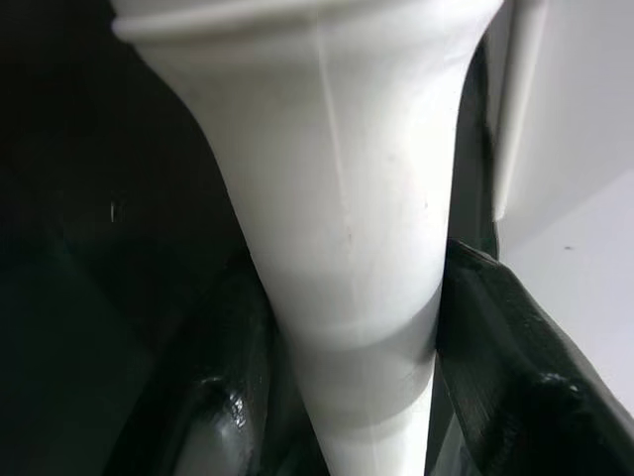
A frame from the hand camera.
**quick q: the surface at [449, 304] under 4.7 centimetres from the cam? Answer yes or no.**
No.

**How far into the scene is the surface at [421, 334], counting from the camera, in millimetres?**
75 millimetres.

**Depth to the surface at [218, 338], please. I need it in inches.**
2.4 inches.

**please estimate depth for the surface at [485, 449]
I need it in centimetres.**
6.4 centimetres.

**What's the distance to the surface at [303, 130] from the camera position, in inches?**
2.1 inches.

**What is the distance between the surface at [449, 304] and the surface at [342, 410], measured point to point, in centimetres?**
3.4 centimetres.

